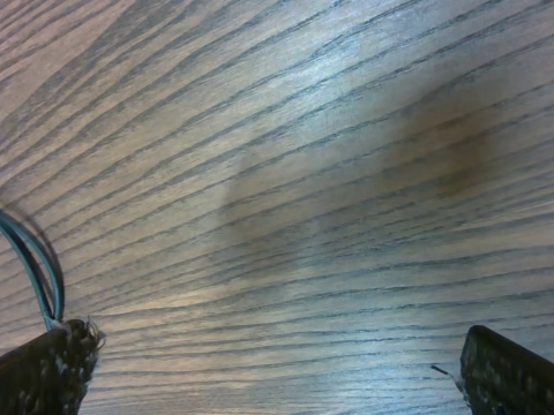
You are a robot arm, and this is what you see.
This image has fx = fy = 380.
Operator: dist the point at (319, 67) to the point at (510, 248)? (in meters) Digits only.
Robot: 0.093
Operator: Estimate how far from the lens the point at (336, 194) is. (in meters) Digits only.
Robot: 0.143
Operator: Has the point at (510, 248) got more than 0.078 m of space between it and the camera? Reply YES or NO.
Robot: YES
